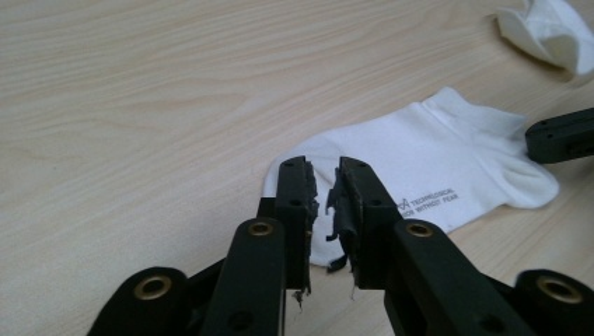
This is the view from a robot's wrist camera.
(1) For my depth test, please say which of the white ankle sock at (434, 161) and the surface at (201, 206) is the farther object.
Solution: The white ankle sock at (434, 161) is farther.
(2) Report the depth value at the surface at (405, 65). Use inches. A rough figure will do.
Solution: Approximately 9 inches.
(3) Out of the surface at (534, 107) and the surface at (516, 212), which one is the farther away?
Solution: It would be the surface at (534, 107).
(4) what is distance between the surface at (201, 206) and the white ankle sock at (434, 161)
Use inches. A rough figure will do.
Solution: Roughly 5 inches.
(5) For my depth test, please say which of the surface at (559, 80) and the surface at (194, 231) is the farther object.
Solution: Farther: the surface at (559, 80)
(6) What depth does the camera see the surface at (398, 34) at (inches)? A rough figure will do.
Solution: 10 inches or so.
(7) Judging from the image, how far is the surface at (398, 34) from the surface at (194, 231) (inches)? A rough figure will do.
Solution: 9 inches
